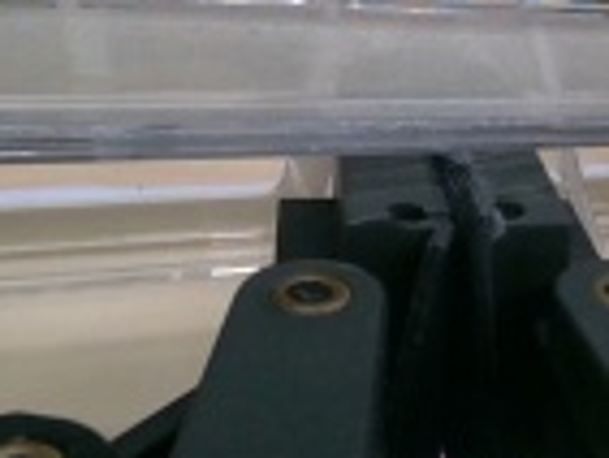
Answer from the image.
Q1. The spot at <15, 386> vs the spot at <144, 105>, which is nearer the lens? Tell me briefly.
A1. The spot at <144, 105>.

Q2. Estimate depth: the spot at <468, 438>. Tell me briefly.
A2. 8.8 centimetres or so.

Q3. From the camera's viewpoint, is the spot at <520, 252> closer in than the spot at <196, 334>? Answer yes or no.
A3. Yes

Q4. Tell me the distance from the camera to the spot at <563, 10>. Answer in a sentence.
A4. I'd say 16.7 centimetres.

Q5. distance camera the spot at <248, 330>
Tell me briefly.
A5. 7.2 centimetres or so.

